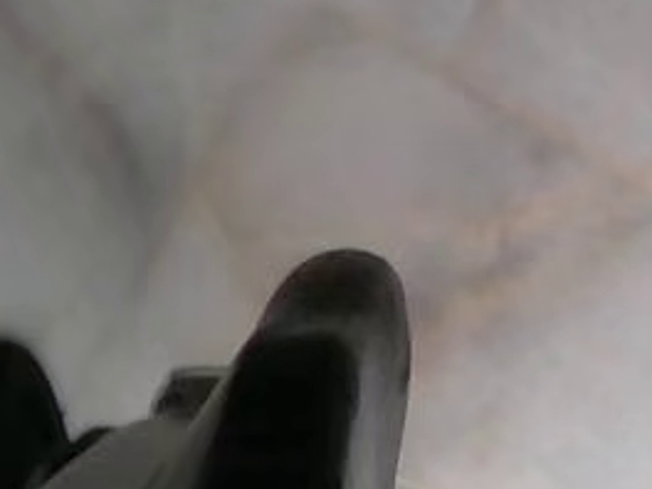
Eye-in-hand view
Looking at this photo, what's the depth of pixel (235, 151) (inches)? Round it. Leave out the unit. 26
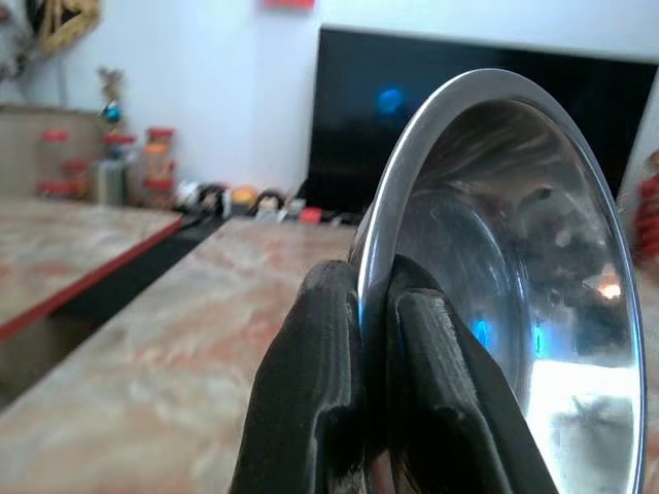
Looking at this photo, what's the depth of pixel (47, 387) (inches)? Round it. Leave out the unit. 15
